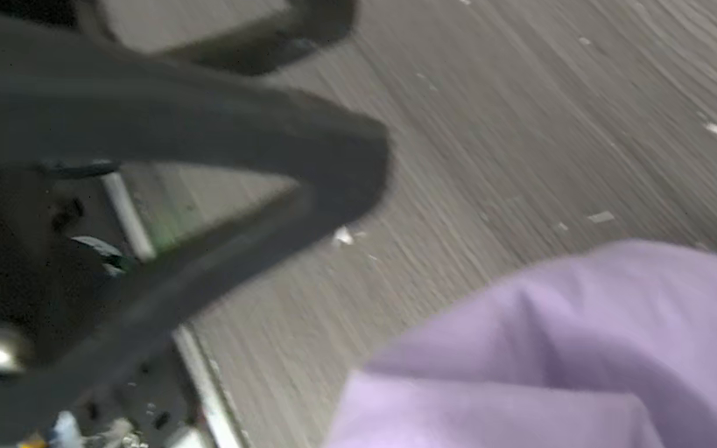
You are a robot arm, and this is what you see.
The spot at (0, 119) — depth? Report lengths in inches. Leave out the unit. 3.2
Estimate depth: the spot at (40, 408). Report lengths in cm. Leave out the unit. 10.4
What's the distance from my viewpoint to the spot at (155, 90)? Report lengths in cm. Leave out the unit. 8.6
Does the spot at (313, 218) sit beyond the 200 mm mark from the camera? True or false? False
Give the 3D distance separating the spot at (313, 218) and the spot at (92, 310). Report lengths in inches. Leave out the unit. 1.5
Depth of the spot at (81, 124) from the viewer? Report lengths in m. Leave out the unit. 0.084
